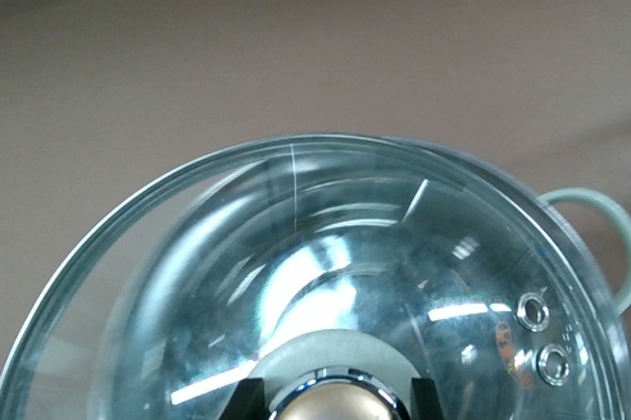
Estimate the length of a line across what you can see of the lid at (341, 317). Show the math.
True span: about 21.3 cm
Edge pixels: (24, 327), (611, 309)
Span in pixels = sqrt((611 - 24)^2 + (327 - 309)^2) = 587 px
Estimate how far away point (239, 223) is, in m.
0.199
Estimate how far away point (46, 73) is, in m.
0.394
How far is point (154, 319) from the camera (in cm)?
19.4
